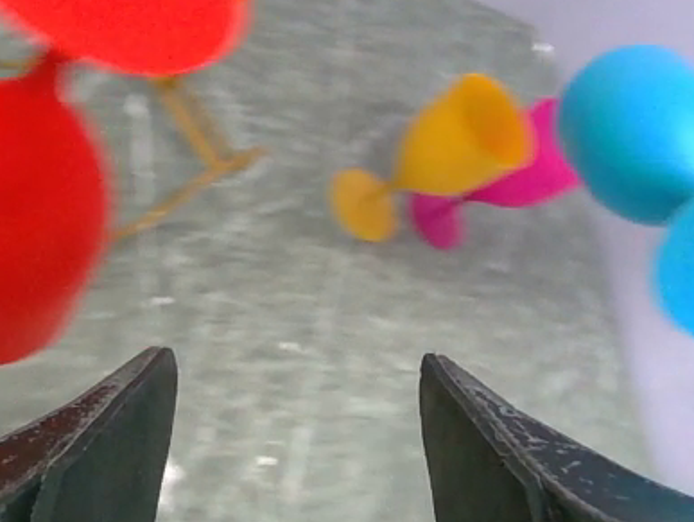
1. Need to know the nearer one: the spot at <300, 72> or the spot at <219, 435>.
the spot at <219, 435>
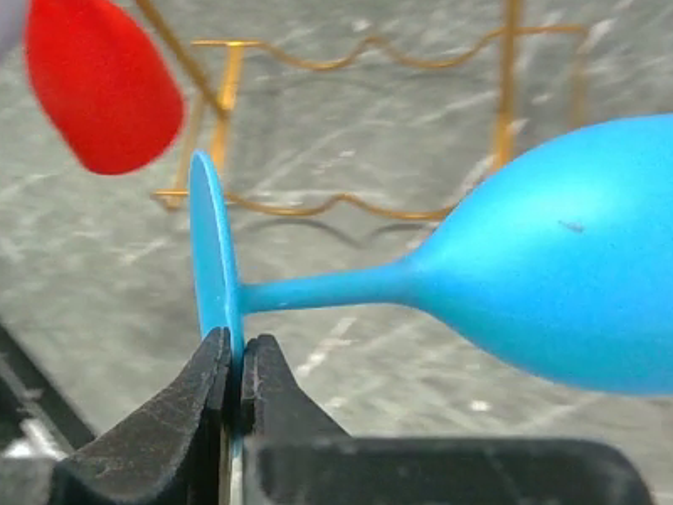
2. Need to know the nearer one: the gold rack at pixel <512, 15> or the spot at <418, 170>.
the gold rack at pixel <512, 15>
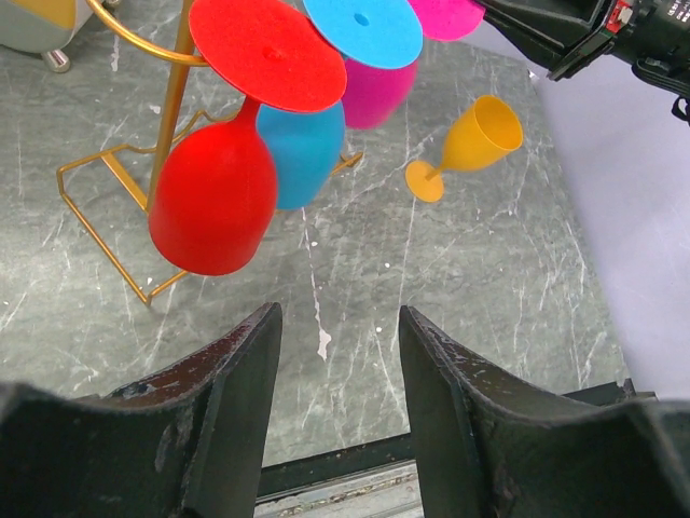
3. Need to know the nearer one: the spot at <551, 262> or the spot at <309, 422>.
the spot at <309, 422>
